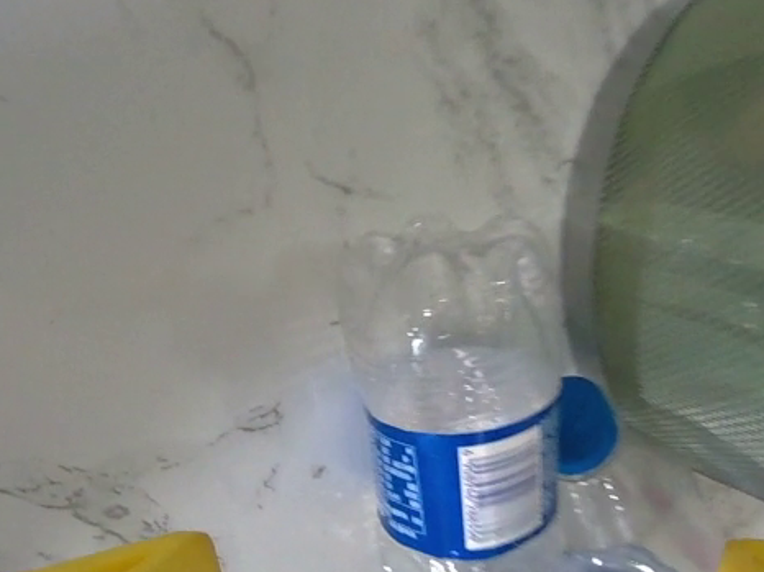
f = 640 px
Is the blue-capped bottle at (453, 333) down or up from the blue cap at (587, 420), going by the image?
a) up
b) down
a
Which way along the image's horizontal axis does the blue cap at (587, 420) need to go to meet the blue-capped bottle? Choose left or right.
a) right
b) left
b
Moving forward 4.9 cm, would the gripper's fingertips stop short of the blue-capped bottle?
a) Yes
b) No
a
